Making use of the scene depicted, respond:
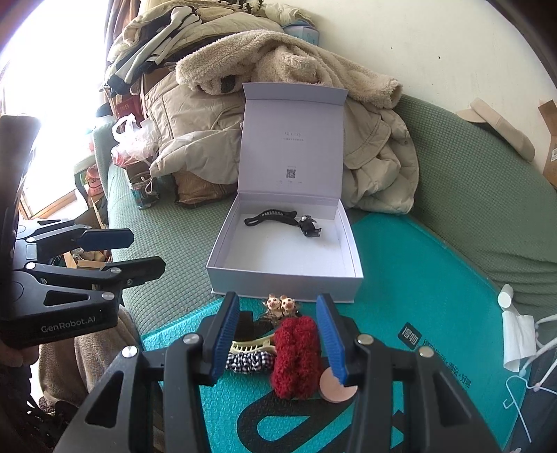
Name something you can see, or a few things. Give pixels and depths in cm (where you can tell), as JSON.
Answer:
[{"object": "long black hair clip", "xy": [270, 216], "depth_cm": 45.7}, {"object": "piglet hair tie", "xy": [281, 303]}, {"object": "white hanger", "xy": [538, 385]}, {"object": "open white box", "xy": [279, 279], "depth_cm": 28.9}, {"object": "checked bow", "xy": [247, 361], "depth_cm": 21.9}, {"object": "red fluffy scrunchie", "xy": [296, 355], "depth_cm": 20.1}]

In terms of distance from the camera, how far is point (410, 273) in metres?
0.364

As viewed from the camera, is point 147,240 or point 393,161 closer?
point 147,240

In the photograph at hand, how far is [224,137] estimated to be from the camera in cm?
42.1

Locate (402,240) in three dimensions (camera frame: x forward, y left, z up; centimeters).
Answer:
(43.5, -29.2, 0.0)

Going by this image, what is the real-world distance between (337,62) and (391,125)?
0.810ft

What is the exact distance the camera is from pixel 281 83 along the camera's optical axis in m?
0.356

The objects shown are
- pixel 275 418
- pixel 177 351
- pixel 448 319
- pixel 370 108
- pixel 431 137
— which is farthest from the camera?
pixel 370 108

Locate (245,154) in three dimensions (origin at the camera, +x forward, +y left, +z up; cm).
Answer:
(43.6, 6.7, 18.8)

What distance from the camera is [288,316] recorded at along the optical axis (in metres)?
0.274

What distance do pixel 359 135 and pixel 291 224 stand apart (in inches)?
12.29

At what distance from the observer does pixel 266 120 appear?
1.381ft

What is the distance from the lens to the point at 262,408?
0.653 feet

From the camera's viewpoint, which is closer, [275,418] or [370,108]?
[275,418]

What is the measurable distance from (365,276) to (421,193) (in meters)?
0.357

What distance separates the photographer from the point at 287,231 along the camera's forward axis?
0.440 m

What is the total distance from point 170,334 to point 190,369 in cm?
25.1

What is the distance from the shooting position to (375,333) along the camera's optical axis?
277mm
